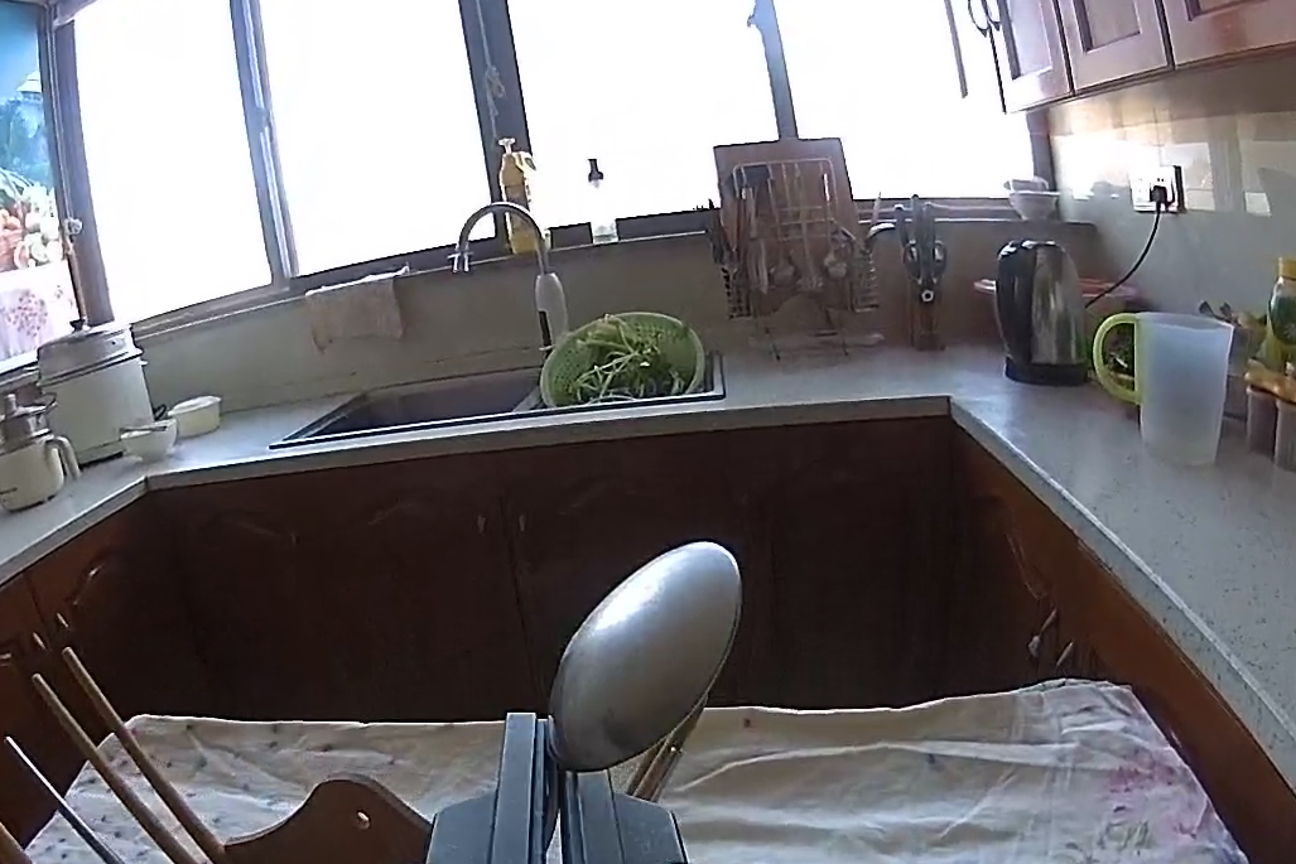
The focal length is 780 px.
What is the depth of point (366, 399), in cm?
166.8
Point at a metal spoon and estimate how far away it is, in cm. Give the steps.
Position in the image: (640, 667)
Endpoints: (581, 625), (709, 691)
Apparent span = √((709 − 581)² + (691 − 625)²) = 144 px
Physical span ≈ 2.0 cm
Depth = focal length × physical span ÷ apparent span = 780 × 2.0 ÷ 144 = 10.8 cm
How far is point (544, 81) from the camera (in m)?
1.62
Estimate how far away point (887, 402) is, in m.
1.05
